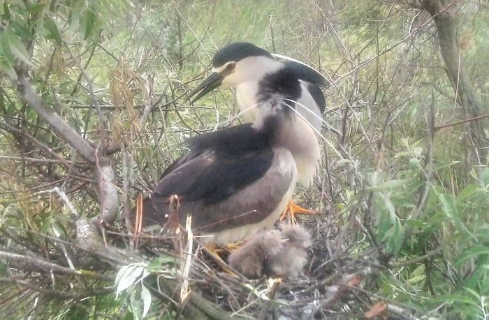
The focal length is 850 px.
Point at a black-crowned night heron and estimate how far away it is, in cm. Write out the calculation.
Location: (239, 169)
Opposite edges: (143, 226), (300, 94)
Span in pixels = √((300 - 143)² + (226 - 94)²) = 205 px
True span ≈ 37.0 cm
Distance from the camera = focal length · true span / span in pixels = 850 · 37.0 / 205 = 153.4 cm
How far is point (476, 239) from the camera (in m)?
1.267
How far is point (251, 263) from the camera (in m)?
1.430
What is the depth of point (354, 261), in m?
1.390
